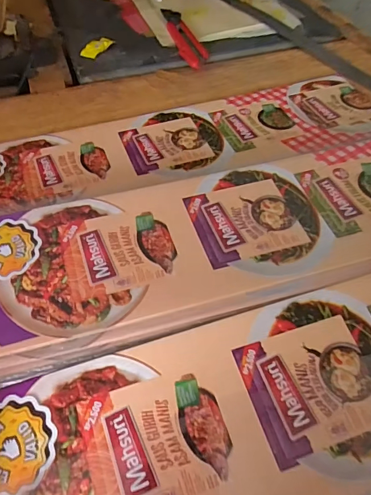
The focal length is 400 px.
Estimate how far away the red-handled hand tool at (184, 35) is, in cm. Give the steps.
Edges: (161, 9), (202, 64)
Real span across the view ≈ 10.1 cm
Span in the image = √((202 − 161)² + (64 − 9)²) = 69 px
Distance = focal length × real span ÷ span in the image = 400 × 10.1 ÷ 69 = 58.6 cm
